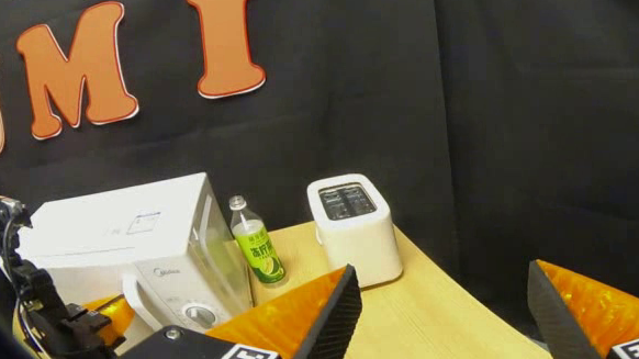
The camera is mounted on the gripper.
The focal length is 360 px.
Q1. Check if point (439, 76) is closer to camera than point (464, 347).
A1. Nope.

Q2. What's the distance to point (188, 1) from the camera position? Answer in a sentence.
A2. It's about 701 millimeters away.

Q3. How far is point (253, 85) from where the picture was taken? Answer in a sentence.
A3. It's roughly 822 millimeters from the lens.

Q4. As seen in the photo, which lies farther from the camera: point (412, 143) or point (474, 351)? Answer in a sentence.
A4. I'd go with point (412, 143).

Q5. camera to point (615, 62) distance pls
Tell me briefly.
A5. Depth: 431 millimeters.

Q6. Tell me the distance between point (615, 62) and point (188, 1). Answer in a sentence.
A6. That's roughly 944 millimeters.

